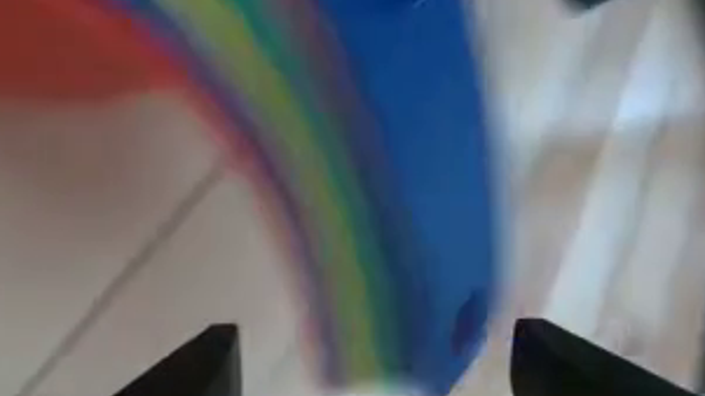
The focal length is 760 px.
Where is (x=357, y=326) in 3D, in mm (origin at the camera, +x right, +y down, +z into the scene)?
(1, 20, 117)

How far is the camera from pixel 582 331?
30.1 cm

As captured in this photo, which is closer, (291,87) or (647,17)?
(291,87)

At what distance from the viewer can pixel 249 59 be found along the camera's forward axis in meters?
0.093

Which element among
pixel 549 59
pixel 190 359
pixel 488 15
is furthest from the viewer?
pixel 549 59

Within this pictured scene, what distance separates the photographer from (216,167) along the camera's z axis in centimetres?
16.8

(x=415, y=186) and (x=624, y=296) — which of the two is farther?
(x=624, y=296)

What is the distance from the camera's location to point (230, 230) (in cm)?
16.9

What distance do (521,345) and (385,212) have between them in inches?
1.02

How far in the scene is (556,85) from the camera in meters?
0.312

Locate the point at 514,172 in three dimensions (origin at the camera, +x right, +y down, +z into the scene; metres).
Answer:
(0.057, -0.009, 0.275)

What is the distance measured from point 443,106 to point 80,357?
0.263 ft

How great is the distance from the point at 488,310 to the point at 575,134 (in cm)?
21.1

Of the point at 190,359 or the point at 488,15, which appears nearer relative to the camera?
the point at 190,359

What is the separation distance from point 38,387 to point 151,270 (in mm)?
32

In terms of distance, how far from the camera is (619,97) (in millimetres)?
363

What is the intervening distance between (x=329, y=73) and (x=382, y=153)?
1.4 cm

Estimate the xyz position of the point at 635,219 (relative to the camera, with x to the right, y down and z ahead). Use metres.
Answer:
(0.131, 0.010, 0.359)

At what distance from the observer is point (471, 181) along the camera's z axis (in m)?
0.118

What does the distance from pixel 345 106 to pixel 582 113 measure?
0.828ft

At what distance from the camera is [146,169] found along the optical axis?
0.153m

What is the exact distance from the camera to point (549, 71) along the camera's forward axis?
309 mm

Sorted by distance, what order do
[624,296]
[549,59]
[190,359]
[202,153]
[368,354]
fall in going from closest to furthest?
[190,359] → [368,354] → [202,153] → [549,59] → [624,296]
